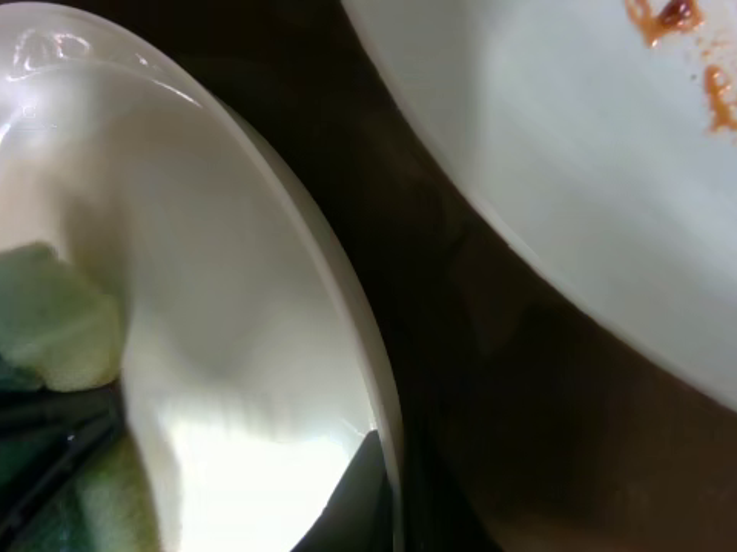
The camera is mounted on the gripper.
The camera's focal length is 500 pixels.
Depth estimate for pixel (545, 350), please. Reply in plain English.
The depth of pixel (545, 350) is 8.3cm.

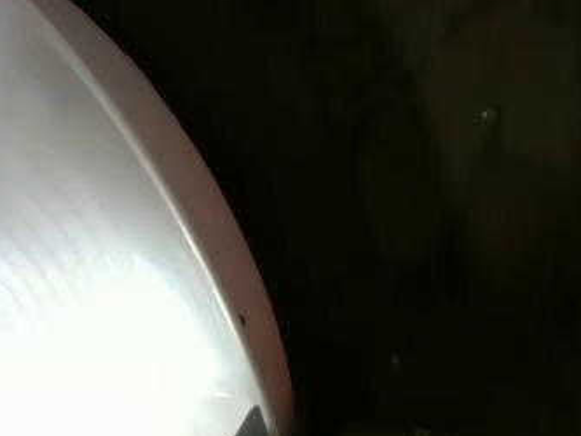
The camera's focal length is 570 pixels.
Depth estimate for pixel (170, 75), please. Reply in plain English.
The depth of pixel (170, 75) is 9.1cm.

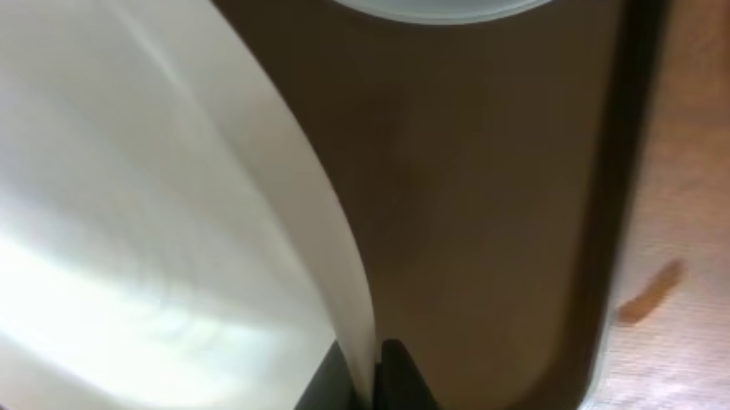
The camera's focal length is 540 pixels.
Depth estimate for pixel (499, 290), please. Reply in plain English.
The depth of pixel (499, 290) is 22.7cm.

